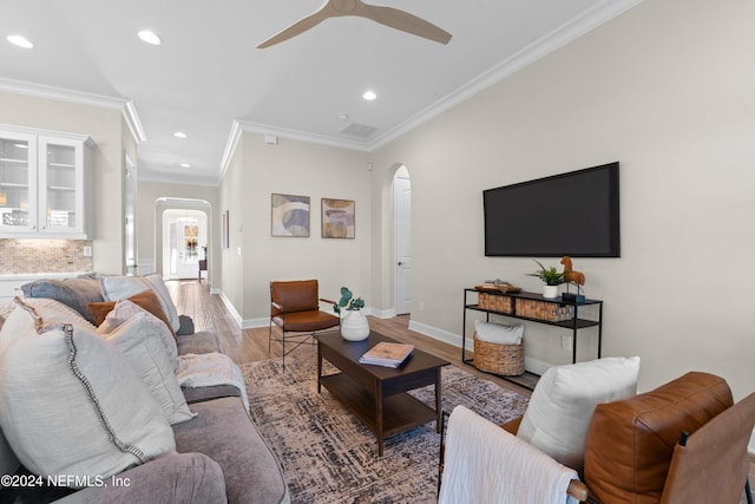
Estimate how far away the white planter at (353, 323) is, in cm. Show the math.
Endpoints: (354, 309), (354, 342)
Real size ≈ 24.9 cm
Size in pixels = 342 - 309 = 33 px
Focal length ≈ 340 px
Depth = focal length × real size / size in pixels = 340 × 24.9 / 33 = 256.5 cm
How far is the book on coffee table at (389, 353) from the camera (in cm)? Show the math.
Endpoints: (358, 361), (414, 347)
Real size ≈ 37.7 cm
Size in pixels = √((414 - 358)² + (361 - 347)²) = 58 px
Depth = focal length × real size / size in pixels = 340 × 37.7 / 58 = 221.0 cm
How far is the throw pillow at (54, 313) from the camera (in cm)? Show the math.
Endpoints: (14, 298), (95, 328)
Real size ≈ 35.7 cm
Size in pixels = √((95 - 14)² + (328 - 298)²) = 86 px
Depth = focal length × real size / size in pixels = 340 × 35.7 / 86 = 141.1 cm
